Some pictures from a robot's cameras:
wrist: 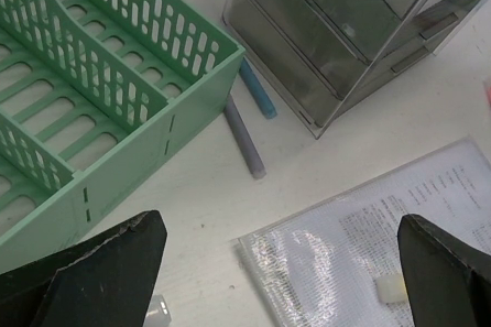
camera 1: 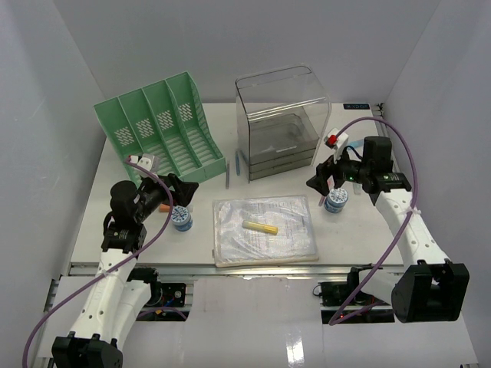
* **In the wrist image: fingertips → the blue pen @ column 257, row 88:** 30.1 centimeters
